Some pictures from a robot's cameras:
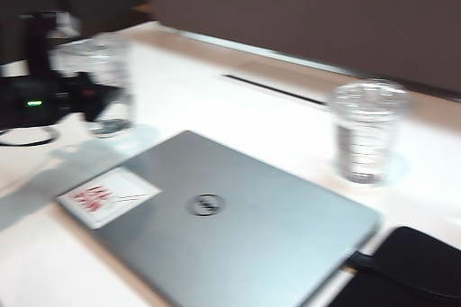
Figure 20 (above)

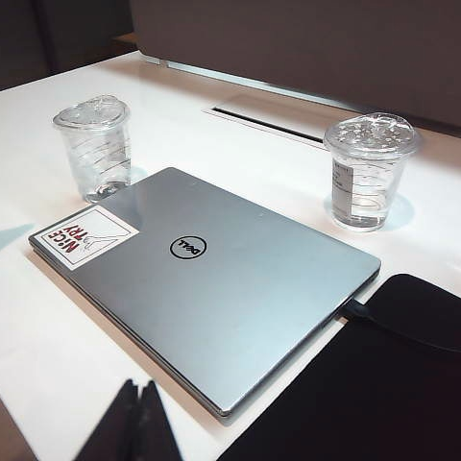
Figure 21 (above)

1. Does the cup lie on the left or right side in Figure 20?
right
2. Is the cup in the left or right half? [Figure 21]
left
